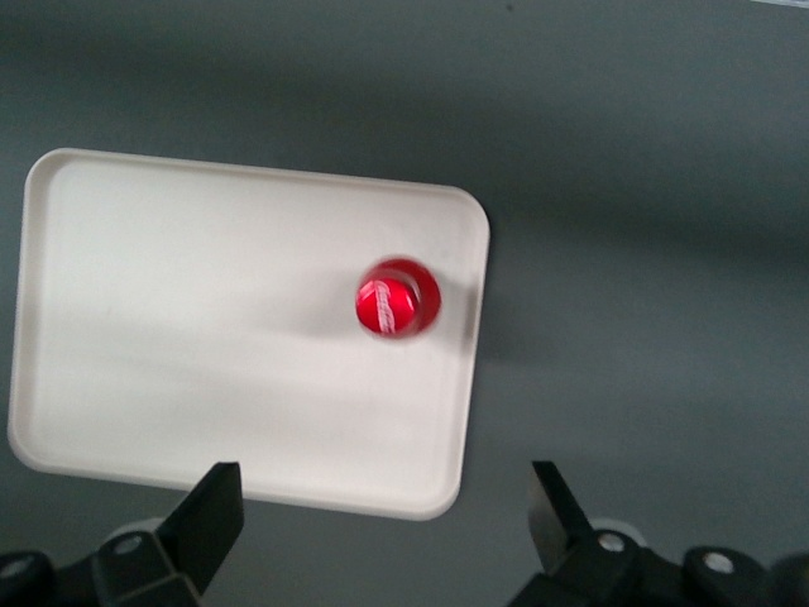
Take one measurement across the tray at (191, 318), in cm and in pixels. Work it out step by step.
Physical size ≈ 39.4 cm
Edges: (16, 307), (475, 358)
Size in pixels = √((475 − 16)² + (358 − 307)²) = 462 px
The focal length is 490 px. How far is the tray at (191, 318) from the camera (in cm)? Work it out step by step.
Depth = focal length × physical size ÷ size in pixels = 490 × 39.4 ÷ 462 = 41.8 cm
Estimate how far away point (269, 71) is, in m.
0.399
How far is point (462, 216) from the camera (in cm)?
40.1
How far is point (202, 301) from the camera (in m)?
0.410
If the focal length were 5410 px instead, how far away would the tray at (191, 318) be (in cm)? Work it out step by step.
Depth = focal length × physical size ÷ size in pixels = 5410 × 39.4 ÷ 462 = 461.4 cm
